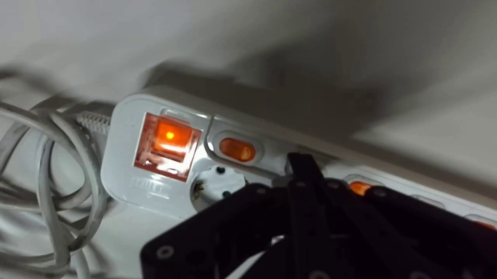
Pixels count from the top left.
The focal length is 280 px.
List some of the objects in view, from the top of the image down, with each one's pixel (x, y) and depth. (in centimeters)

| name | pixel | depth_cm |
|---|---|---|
| white power strip | [162, 185] | 17.5 |
| white power cable | [66, 241] | 20.9 |

